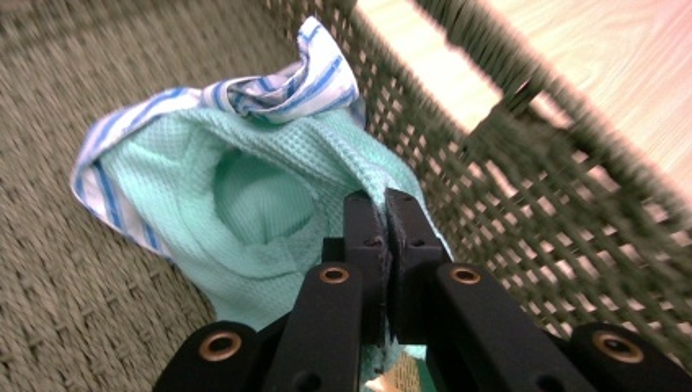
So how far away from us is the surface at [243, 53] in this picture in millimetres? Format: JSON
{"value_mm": 229}
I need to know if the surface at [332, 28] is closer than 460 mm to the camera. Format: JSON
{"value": true}
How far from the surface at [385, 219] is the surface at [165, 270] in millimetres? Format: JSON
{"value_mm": 129}
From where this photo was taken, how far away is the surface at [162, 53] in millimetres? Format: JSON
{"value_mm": 219}
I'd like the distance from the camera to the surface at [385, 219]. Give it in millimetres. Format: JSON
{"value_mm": 97}
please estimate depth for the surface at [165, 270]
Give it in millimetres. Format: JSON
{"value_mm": 173}
